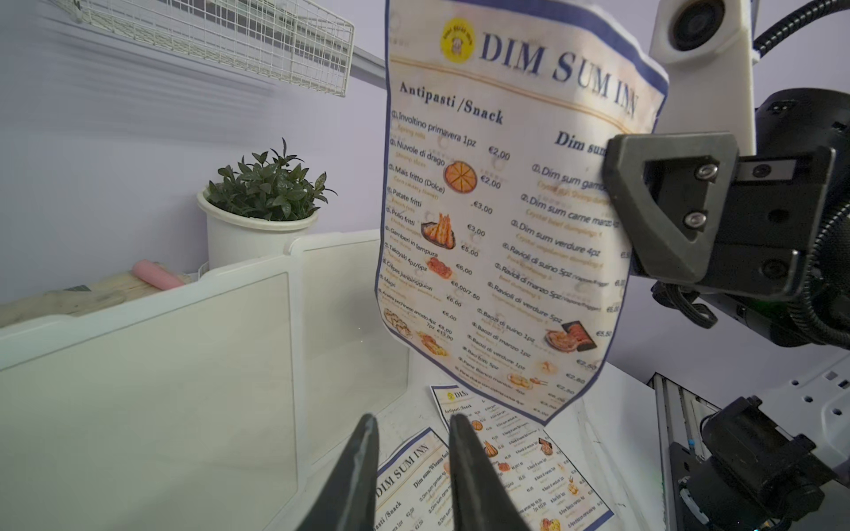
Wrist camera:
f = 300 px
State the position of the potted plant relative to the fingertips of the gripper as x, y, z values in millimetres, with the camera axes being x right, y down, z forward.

(-225, -122, 323)

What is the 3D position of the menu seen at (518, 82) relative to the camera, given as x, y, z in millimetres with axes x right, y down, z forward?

(36, -61, 108)

